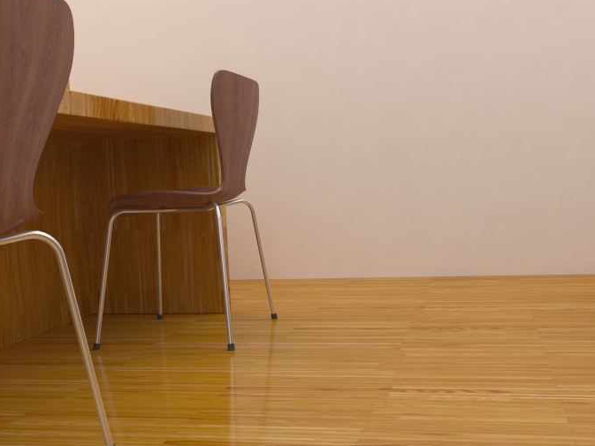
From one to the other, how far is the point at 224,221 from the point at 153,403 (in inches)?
39.7

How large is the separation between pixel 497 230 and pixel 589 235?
13.2 inches

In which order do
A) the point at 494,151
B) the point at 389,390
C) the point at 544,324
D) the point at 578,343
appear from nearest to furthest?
the point at 389,390, the point at 578,343, the point at 544,324, the point at 494,151

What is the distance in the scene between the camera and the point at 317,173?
10.2ft

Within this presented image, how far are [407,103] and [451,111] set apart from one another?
172 millimetres

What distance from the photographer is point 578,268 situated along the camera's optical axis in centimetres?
291

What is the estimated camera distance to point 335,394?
4.90 feet

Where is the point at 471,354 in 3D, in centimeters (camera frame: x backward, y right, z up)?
(-175, 39, -30)

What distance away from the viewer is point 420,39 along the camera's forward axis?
9.81 feet

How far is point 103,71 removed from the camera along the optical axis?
3.30 m

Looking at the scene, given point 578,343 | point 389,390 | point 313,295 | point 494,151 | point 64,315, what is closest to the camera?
point 389,390

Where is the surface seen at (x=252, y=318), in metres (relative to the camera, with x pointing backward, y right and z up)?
(-2.33, -0.13, -0.28)

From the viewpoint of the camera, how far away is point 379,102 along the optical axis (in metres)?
3.04

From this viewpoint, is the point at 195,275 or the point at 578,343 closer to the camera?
the point at 578,343

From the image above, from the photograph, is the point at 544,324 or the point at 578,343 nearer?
the point at 578,343

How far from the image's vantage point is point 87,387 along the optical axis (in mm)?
1639

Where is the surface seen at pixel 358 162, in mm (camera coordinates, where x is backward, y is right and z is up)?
(-3079, 240, 240)

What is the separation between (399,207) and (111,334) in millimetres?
1307

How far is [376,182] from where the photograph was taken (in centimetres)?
307

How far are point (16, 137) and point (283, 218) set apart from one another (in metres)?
2.16

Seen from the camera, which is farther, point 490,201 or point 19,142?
point 490,201

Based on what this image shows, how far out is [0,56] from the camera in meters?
0.97

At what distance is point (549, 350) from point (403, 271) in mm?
1323
